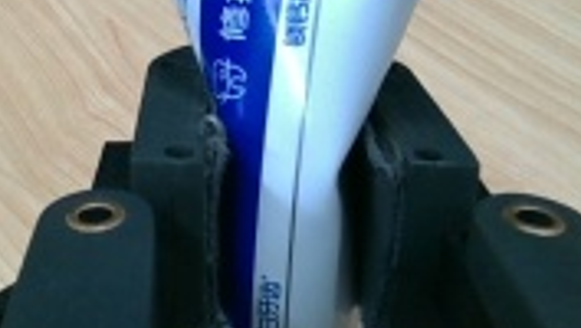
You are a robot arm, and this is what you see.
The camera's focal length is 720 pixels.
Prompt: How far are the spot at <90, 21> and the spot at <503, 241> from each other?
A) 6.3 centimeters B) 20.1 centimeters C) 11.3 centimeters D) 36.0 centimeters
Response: D

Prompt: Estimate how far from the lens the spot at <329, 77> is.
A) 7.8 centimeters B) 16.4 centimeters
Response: A

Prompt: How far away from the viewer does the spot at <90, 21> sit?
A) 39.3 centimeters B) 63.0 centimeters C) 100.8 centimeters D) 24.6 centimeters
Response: A

